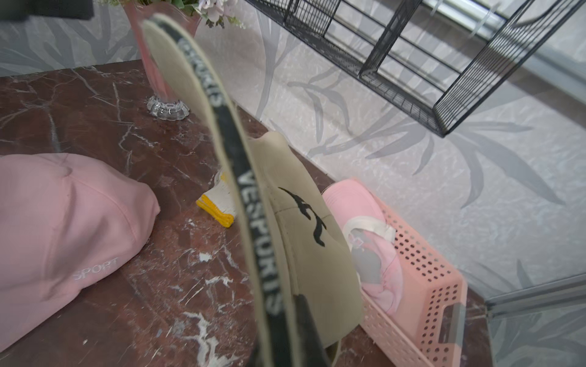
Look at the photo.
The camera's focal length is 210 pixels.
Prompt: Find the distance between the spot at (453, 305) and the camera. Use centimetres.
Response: Approximately 37.8cm.

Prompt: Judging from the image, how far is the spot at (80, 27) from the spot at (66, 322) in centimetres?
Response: Roughly 63.7cm in a straight line.

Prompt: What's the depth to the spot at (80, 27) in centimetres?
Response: Roughly 51.5cm from the viewpoint.

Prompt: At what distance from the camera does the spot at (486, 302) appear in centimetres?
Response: 54.2cm or so.

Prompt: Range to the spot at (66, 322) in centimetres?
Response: It's about 25.0cm away.

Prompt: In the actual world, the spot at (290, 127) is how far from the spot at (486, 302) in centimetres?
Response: Estimated: 68.9cm.

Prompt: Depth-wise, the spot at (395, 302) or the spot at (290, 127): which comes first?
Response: Should be the spot at (395, 302).

